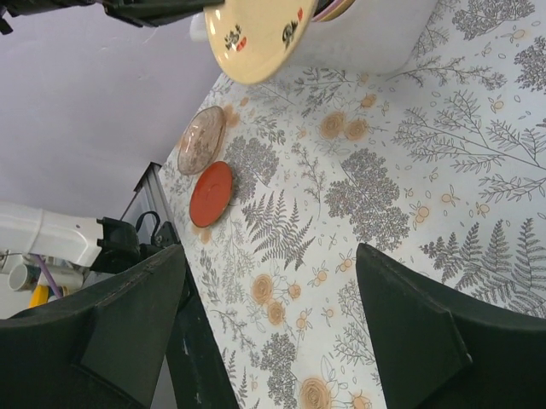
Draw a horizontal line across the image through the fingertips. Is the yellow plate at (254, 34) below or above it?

Above

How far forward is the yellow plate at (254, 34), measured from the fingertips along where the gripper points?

18 cm

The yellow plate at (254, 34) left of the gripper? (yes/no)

Yes

